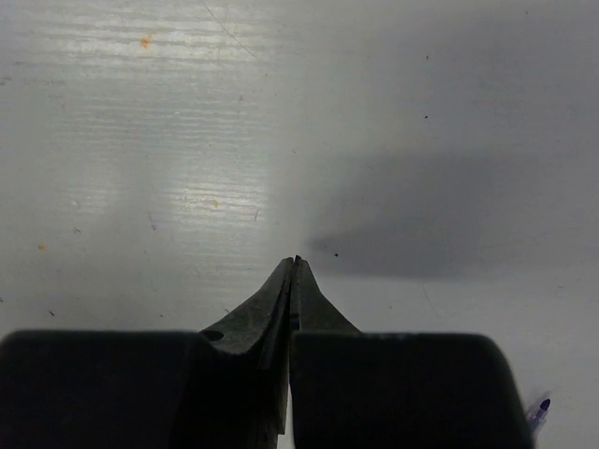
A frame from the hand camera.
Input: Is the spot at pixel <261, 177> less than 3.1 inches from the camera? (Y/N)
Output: N
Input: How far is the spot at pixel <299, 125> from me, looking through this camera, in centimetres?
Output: 14.5 centimetres
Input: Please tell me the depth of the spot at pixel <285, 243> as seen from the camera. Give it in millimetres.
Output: 165 millimetres
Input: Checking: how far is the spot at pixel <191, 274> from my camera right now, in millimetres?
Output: 174 millimetres
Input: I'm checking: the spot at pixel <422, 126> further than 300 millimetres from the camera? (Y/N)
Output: N
